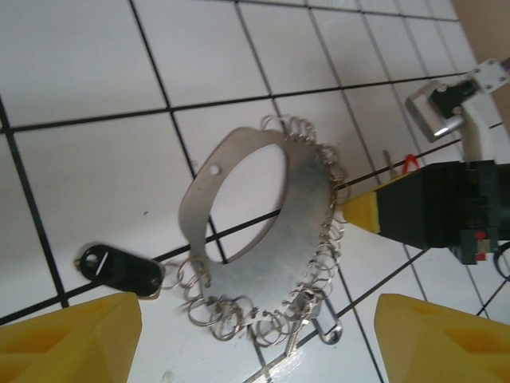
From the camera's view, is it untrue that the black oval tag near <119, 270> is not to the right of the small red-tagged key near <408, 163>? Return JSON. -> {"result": "no"}
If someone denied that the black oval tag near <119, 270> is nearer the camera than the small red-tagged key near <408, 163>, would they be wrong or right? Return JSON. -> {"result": "wrong"}
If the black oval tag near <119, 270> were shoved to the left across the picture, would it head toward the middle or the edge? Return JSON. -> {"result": "the edge"}
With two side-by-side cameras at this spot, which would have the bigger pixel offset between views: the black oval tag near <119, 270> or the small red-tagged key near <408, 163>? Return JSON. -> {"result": "the black oval tag"}
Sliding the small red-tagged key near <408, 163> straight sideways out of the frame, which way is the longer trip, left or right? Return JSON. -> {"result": "left"}
